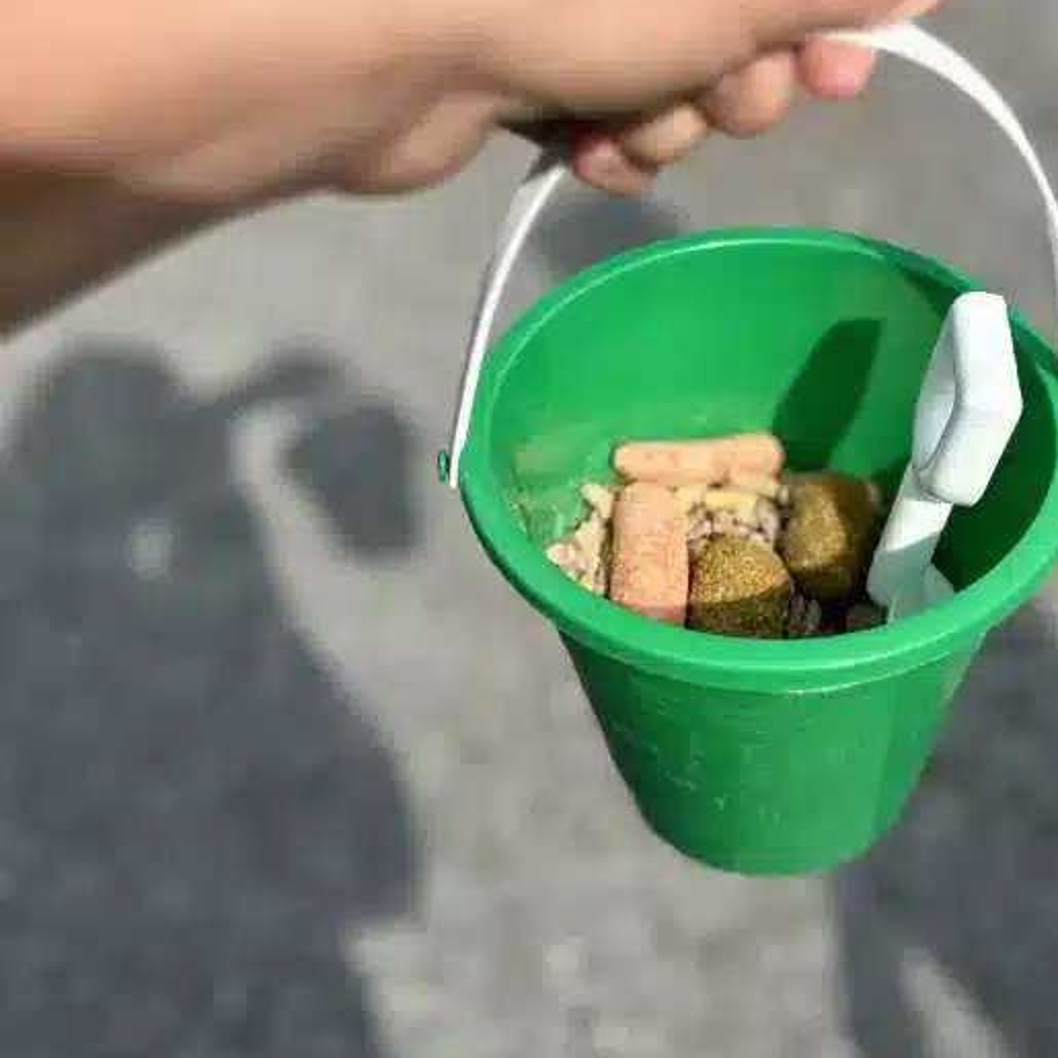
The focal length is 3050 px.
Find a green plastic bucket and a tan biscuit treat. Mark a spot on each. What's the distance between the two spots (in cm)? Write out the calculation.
Green plastic bucket: pixel (824, 403), depth ≈ 72.5 cm
Tan biscuit treat: pixel (701, 461), depth ≈ 71.3 cm
Difference across the image ≈ 3.2 cm
Depth difference = 72.5 - 71.3 = 1.2 cm
Distance = √(difference across the image² + depth difference²) = √(3.2² + 1.2²) = 3.4 cm
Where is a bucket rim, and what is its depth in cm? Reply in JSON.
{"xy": [736, 652], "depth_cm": 60.8}
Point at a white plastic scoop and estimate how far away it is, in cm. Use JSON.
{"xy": [948, 446], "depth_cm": 61.3}
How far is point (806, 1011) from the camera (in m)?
1.02
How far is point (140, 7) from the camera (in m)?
0.59
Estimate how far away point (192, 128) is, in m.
0.62
